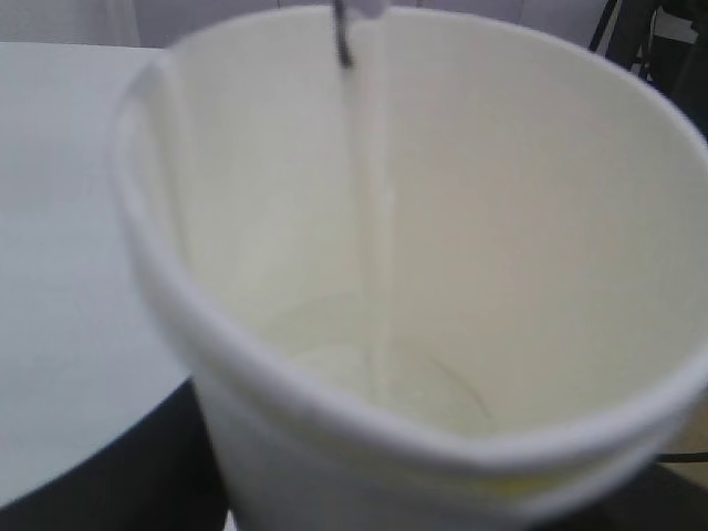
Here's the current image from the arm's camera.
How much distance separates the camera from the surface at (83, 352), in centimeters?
25.2
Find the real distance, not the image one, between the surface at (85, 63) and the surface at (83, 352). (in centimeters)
35.4
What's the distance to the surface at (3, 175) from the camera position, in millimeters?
359
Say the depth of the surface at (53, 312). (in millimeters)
270
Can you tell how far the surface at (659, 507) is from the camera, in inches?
2.5
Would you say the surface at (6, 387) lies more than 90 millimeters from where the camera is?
Yep
